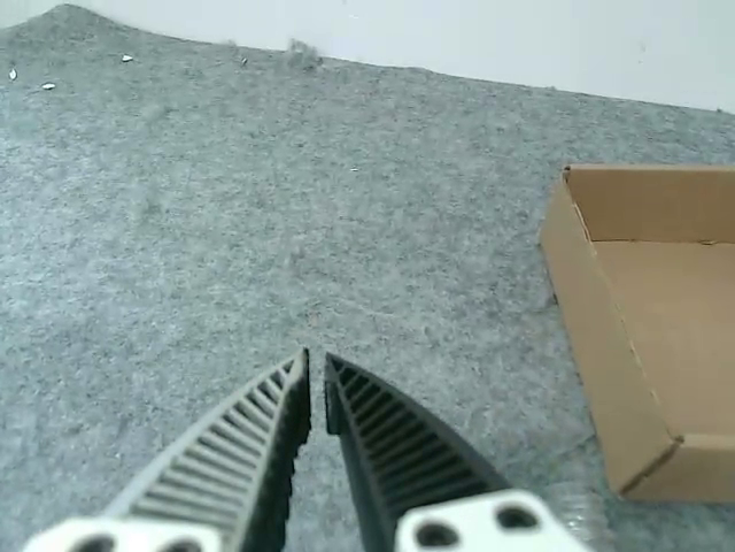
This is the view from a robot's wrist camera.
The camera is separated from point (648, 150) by 346 millimetres.
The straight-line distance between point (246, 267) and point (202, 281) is 23 millimetres.
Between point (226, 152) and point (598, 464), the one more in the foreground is point (598, 464).
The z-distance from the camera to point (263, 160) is 325 millimetres.
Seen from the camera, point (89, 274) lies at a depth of 267 millimetres.
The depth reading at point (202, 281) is 265 millimetres.
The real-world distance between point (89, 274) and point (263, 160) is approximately 121 millimetres.
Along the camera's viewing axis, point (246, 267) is 270 millimetres out.
